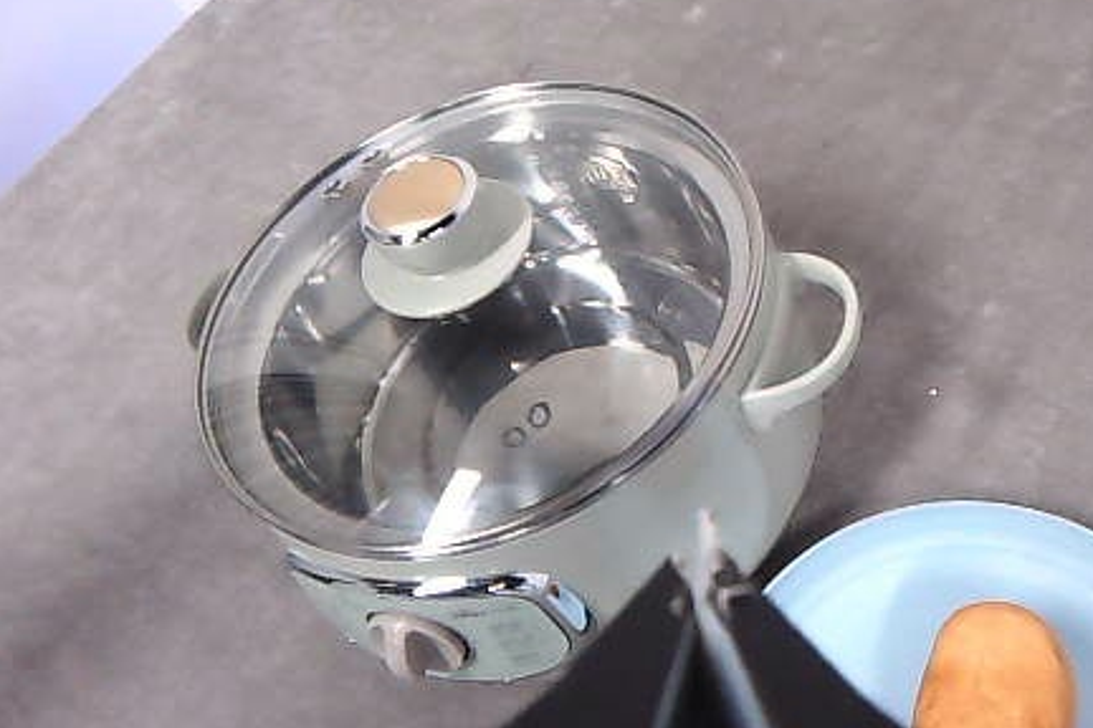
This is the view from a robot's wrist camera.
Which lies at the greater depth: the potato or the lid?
lid

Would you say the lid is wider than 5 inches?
Yes

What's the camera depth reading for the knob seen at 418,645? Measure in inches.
16.9

